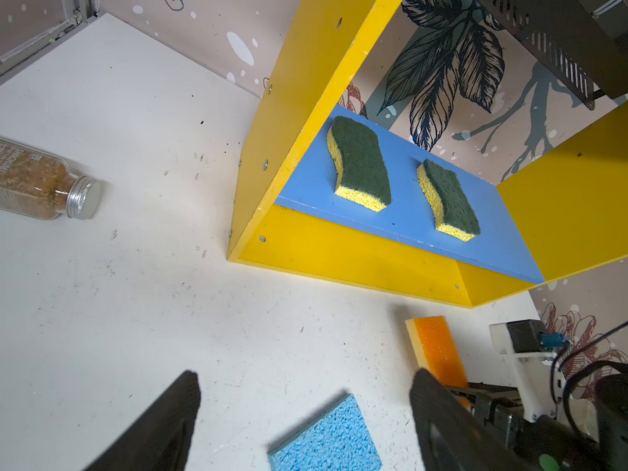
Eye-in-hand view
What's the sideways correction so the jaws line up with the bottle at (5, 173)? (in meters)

left: 0.263 meters

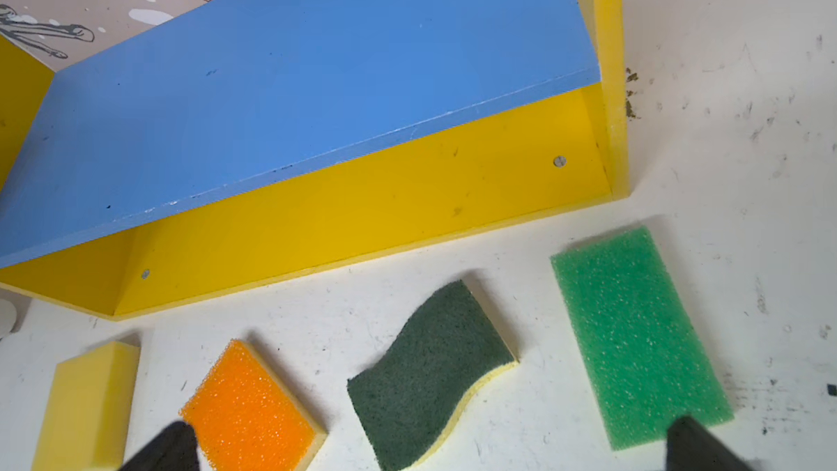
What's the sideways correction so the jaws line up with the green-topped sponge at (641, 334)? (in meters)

right: 0.131 meters

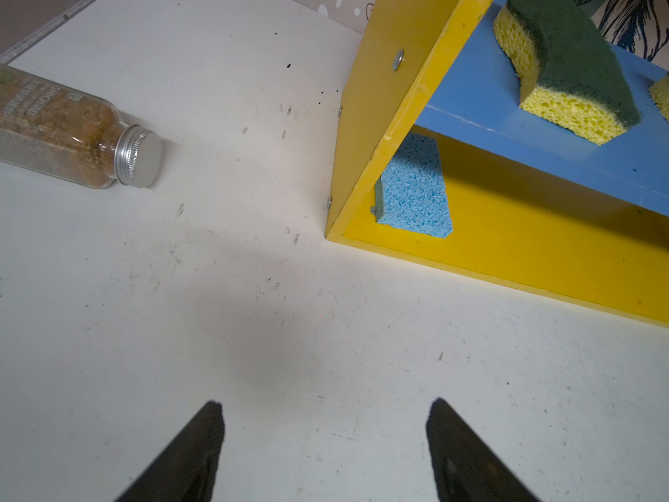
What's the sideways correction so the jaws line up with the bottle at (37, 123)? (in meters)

left: 0.181 meters

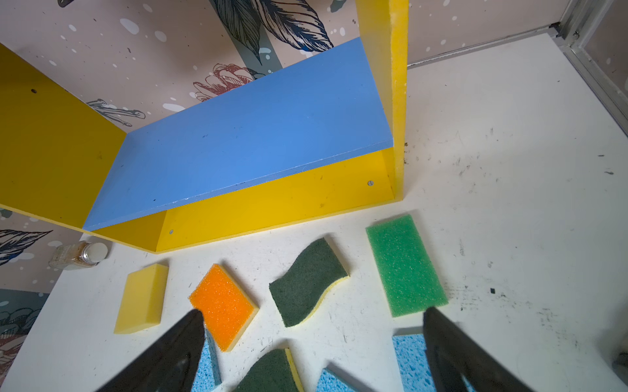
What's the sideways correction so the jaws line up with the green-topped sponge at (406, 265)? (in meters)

right: 0.126 meters

